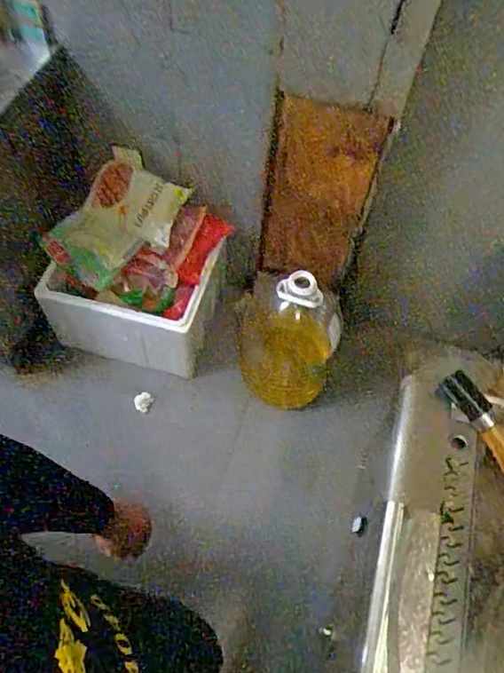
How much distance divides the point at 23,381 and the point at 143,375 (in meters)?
0.375

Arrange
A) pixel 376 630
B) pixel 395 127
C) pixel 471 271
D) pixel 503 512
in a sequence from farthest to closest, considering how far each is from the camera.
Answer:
1. pixel 471 271
2. pixel 395 127
3. pixel 503 512
4. pixel 376 630

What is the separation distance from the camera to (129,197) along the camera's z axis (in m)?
1.475

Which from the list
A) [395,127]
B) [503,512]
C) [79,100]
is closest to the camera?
[503,512]

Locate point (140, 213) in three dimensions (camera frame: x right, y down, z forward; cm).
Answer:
(-30.6, -33.8, 147.9)

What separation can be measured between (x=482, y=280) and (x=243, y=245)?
25.27 inches

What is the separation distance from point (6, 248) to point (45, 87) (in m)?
0.514

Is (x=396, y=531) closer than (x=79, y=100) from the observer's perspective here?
Yes

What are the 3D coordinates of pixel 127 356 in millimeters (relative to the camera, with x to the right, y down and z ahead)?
(-380, 61, 1640)

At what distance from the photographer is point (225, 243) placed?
1496 millimetres

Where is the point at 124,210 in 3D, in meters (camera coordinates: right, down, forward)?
(-0.352, -0.347, 1.486)

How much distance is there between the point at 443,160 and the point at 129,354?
101.3 centimetres

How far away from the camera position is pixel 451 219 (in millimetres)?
1272

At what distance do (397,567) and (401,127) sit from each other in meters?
0.824

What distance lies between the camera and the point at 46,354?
1.670 metres

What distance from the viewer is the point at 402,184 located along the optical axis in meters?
1.223

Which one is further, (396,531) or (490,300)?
(490,300)

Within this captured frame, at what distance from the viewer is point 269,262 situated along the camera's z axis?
150.6 cm

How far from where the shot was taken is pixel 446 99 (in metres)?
1.032

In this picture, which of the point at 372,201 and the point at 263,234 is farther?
the point at 263,234

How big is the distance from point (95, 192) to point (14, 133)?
0.239 metres

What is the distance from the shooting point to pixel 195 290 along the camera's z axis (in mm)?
1562

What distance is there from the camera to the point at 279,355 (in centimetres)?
156.9
